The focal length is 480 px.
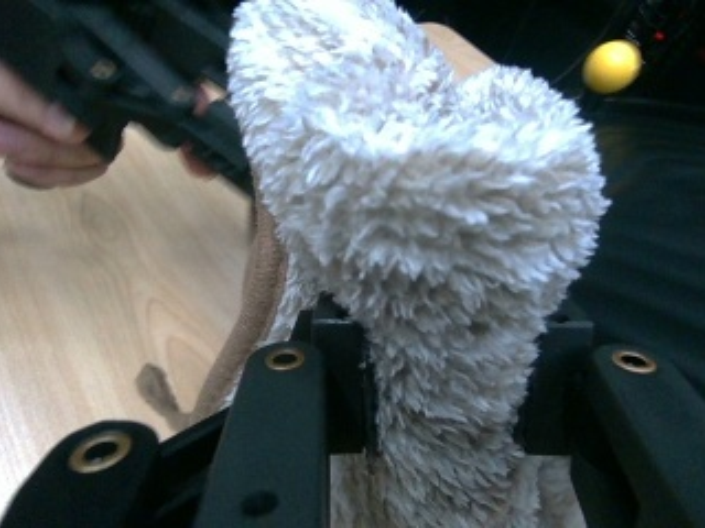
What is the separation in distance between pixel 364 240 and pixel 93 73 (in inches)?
5.30

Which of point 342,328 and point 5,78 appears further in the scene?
point 5,78

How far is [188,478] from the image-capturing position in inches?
2.61

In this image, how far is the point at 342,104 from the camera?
7.6cm

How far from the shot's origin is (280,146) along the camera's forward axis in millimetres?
77

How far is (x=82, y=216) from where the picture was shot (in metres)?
0.31

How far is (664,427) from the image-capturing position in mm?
56

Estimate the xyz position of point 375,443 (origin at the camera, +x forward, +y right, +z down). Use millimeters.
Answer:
(83, 4, 31)

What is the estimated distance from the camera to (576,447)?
0.07m

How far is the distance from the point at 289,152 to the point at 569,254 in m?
0.05

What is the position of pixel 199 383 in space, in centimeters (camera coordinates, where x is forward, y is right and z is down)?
(25.9, -8.0, 6.4)

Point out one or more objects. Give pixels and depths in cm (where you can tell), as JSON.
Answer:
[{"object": "yellow ball", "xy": [613, 67]}, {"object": "fluffy cloth", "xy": [435, 221], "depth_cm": 6.8}]

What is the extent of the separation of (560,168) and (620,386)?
0.03 meters

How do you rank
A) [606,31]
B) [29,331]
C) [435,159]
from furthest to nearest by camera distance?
[606,31] > [29,331] > [435,159]

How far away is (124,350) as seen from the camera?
263 mm

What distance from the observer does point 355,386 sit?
0.255ft

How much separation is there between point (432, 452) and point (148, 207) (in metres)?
0.30
